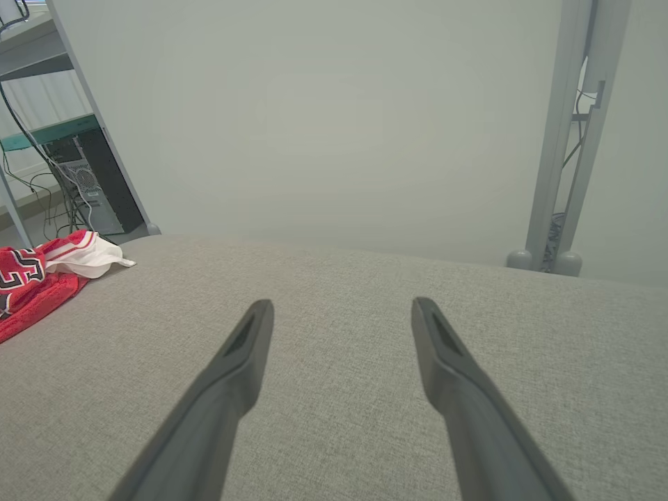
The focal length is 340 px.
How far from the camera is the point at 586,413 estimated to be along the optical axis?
19.1 centimetres

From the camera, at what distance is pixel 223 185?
82.2 cm

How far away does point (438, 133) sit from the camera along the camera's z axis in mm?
570

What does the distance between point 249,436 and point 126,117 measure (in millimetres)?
884

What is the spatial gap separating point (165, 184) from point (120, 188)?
0.96 meters

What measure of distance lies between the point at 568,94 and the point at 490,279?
32.6 cm

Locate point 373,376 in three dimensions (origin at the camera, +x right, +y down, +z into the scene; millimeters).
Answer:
(28, 89, 237)

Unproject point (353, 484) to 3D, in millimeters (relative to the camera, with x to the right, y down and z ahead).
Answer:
(10, 126, 174)

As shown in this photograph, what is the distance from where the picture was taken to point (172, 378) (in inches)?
10.37

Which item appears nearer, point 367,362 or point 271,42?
point 367,362

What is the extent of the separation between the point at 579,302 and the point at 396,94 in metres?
0.42

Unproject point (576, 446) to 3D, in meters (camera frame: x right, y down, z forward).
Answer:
(0.133, 0.107, 0.175)

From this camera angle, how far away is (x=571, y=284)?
1.033 ft

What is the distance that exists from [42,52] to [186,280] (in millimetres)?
1023

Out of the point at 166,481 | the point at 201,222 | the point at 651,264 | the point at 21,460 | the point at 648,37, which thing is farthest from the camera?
the point at 201,222

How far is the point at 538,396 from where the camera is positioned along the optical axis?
8.09 inches

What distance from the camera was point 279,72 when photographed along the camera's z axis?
0.63 metres

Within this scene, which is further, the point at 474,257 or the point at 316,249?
the point at 474,257

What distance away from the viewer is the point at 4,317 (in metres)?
0.37

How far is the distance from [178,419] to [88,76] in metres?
1.03

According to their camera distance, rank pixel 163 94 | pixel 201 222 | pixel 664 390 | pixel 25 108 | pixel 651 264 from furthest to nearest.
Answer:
pixel 25 108, pixel 201 222, pixel 163 94, pixel 651 264, pixel 664 390

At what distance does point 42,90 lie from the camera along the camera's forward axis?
2.38 metres

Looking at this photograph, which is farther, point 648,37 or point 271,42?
point 271,42
